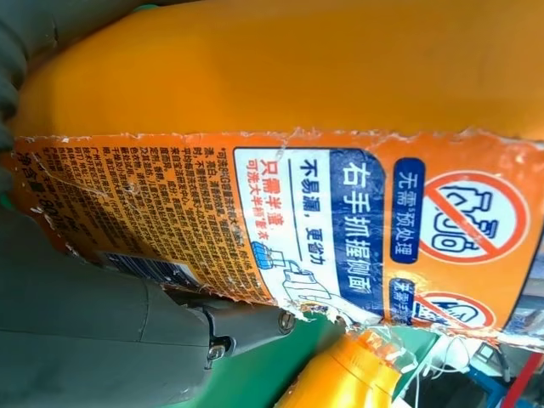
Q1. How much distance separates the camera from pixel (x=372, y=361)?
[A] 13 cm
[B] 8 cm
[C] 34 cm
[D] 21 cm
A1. [C] 34 cm

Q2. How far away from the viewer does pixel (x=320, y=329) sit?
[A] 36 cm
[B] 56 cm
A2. [A] 36 cm

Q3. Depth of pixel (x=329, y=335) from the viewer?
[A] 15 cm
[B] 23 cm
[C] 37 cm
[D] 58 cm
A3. [C] 37 cm

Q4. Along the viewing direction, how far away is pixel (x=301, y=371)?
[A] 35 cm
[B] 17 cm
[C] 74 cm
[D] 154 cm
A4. [A] 35 cm

